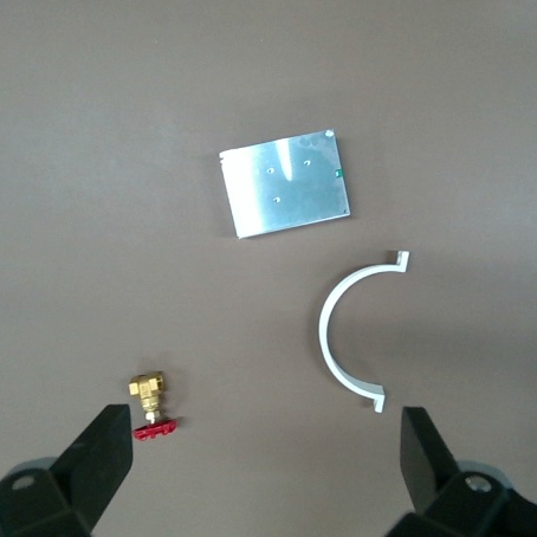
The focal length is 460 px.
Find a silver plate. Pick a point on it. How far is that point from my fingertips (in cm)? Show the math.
Where the fingertips would meet: pixel (265, 431), depth ≈ 16.4 cm
Silver plate: pixel (284, 182), depth ≈ 51.6 cm
Ahead = object depth − fingertip depth = 51.6 − 16.4 = 35.2 cm
Right of the fingertips ≈ -0.1 cm
Down from the fingertips ≈ -14.7 cm
Distance = √(ahead² + right² + down²) = √(35.2² + (-0.1)² + (-14.7)²) = 38.1 cm
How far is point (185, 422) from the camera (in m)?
0.578
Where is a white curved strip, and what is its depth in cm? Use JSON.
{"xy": [374, 392], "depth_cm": 55.8}
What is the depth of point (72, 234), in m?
0.551
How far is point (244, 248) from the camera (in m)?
0.560
